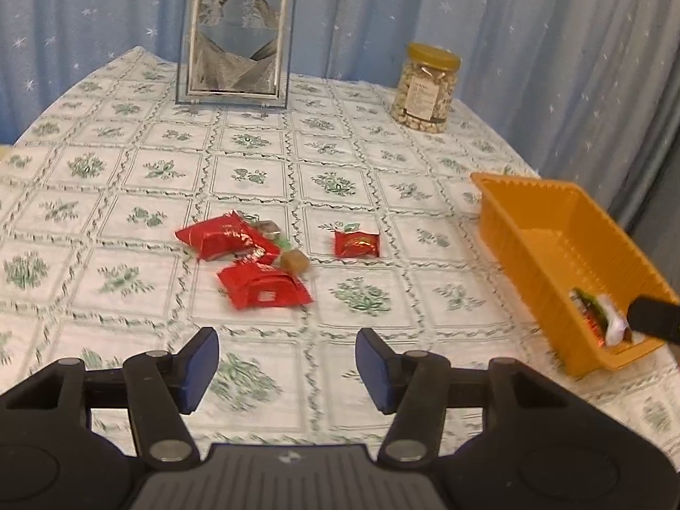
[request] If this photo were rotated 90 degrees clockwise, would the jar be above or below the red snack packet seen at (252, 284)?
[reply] below
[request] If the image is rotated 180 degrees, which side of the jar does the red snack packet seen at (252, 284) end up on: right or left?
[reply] right
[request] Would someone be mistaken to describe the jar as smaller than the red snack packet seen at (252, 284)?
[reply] yes
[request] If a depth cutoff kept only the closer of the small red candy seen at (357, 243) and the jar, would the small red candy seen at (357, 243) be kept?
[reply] yes
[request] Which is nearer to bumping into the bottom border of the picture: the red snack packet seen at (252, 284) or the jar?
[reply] the red snack packet
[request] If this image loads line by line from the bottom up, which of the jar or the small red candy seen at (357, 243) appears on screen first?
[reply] the small red candy
